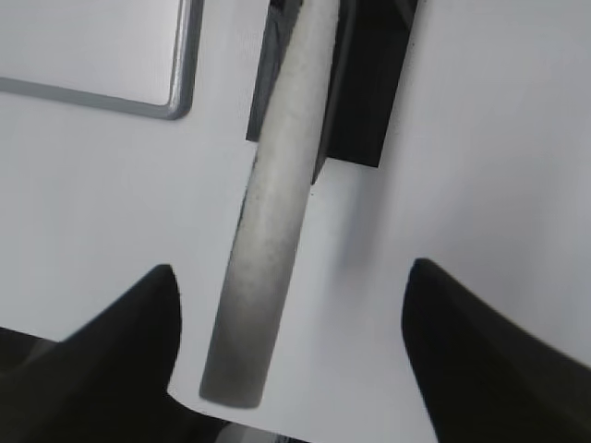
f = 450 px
### Is the separation between the black stand at (369, 83) and the tool tip below 8 centimetres? True or false?
false

### How far left/right, up/down and in/out from the fingertips is the knife handle at (273, 213)?
0.5 centimetres left, 2.0 centimetres up, 1.1 centimetres forward

